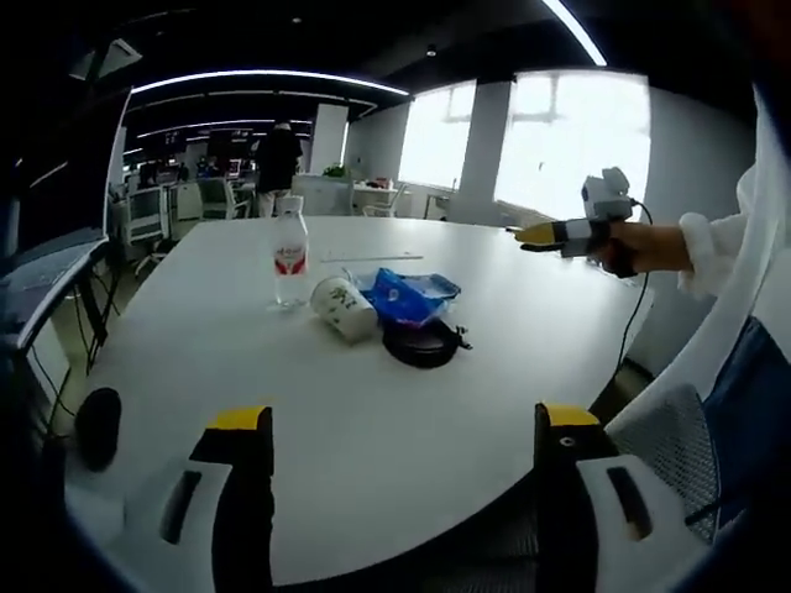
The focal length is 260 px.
> how wide the white paper cup at (x=339, y=303) is in m?
~0.058 m
> how big is the white paper cup at (x=339, y=303) lengthwise
(in m)
~0.102 m
> Estimate depth: the white paper cup at (x=339, y=303). (in m)
~0.335 m
